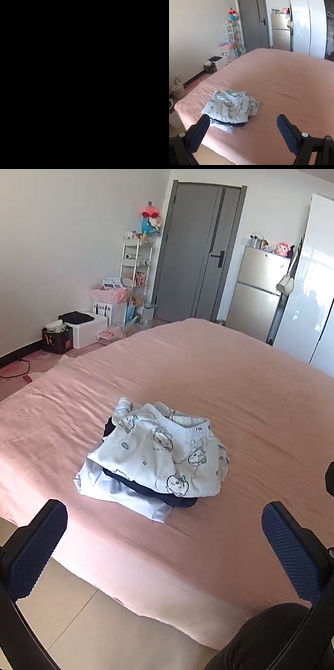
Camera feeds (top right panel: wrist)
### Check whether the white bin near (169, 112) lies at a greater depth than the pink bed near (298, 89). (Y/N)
Y

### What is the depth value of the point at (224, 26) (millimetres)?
2150 mm

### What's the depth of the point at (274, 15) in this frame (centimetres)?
164.4 cm

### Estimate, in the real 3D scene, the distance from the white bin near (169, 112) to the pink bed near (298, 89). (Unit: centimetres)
124.7 cm

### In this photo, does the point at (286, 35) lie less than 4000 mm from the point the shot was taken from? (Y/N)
Y

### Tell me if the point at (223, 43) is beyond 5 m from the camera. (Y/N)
N

